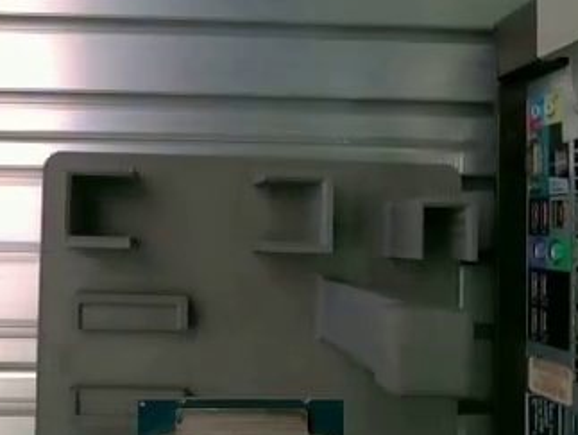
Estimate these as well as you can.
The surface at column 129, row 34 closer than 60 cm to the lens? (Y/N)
Y
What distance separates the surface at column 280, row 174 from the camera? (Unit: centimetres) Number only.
33.3
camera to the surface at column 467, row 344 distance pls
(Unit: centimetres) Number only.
23.9
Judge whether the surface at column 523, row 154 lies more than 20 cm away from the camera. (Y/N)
Y
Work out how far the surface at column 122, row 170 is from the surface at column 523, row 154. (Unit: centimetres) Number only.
20.4
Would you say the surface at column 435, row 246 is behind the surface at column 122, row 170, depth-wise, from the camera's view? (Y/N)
Y
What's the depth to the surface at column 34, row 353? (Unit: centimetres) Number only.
35.4
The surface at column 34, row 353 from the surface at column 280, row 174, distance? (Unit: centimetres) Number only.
15.6
